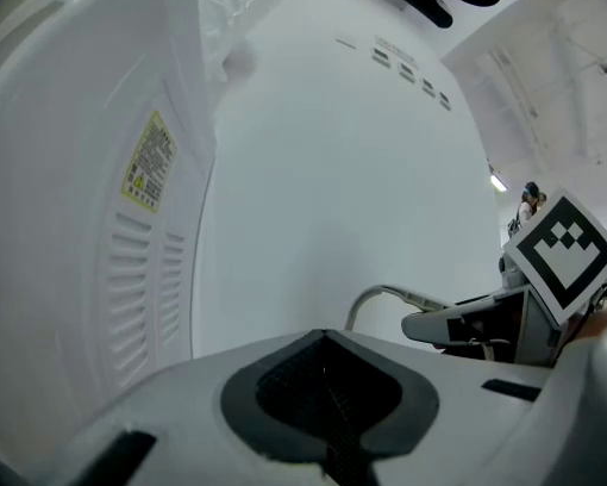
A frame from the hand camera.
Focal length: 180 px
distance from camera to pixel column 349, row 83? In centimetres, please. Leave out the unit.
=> 40.3
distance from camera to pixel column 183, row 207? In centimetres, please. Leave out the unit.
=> 20.1
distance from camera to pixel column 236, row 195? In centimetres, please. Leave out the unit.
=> 29.4
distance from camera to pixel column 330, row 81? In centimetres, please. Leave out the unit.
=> 38.4
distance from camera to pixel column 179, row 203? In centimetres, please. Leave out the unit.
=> 18.6
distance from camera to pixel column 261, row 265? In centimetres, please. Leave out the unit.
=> 29.3
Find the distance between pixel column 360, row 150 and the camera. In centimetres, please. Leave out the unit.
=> 37.8
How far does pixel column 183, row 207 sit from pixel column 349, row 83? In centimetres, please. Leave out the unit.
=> 53.3
